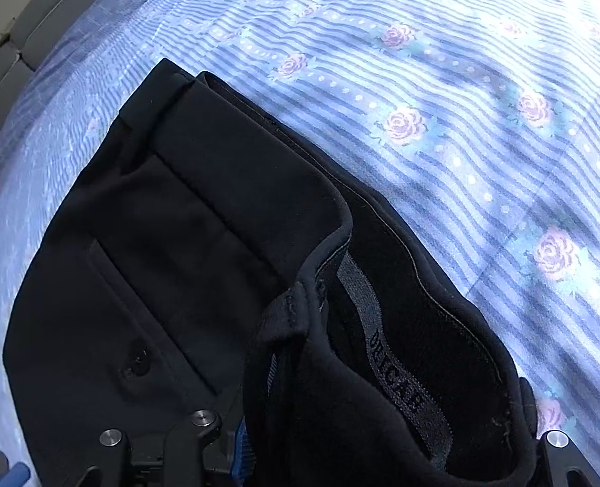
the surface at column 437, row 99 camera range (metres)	0.133
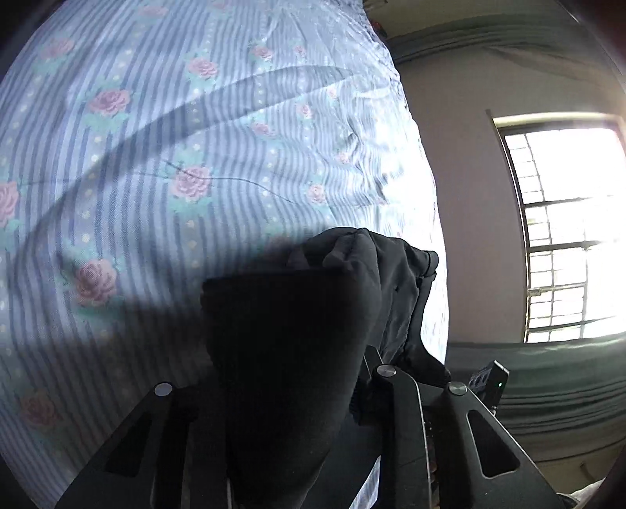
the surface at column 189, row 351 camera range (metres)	0.103
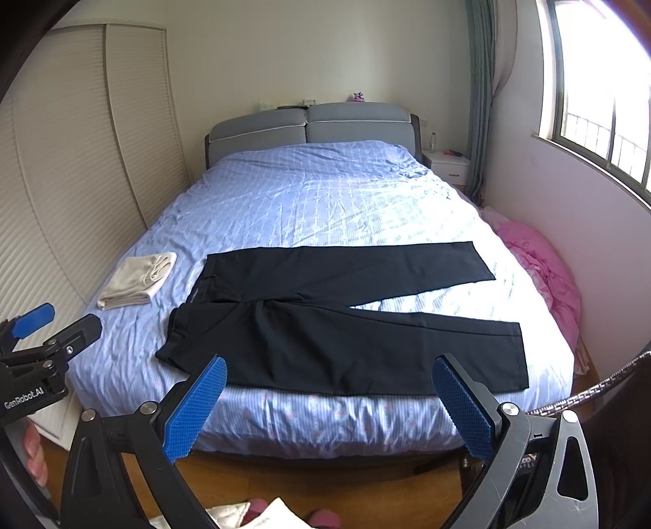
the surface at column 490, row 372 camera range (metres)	0.458
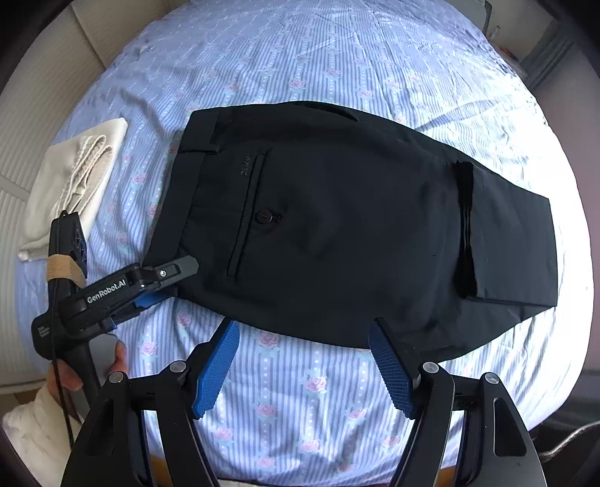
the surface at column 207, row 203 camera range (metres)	0.227
